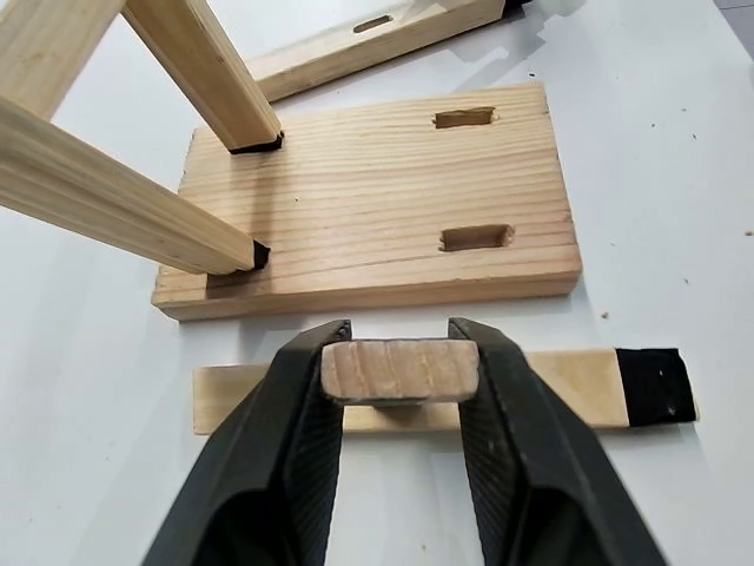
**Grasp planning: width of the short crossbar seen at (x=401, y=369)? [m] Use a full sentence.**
The short crossbar seen at (x=401, y=369) measures 0.013 m across.

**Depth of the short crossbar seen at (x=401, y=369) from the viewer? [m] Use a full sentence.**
From where the picture was taken, the short crossbar seen at (x=401, y=369) is about 0.071 m away.

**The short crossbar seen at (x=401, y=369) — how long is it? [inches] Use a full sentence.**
The longest visible dimension of the short crossbar seen at (x=401, y=369) is 1.2 in.

